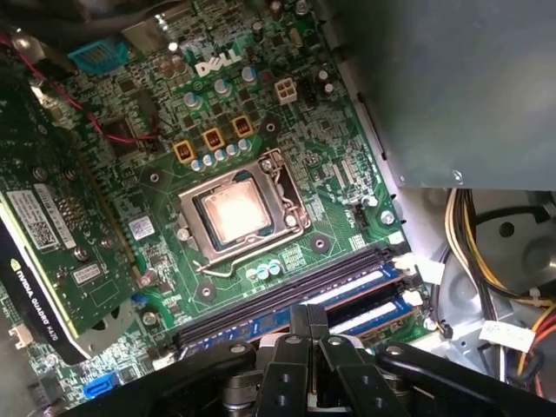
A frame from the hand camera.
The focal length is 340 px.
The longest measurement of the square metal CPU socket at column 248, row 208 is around 0.07 meters.
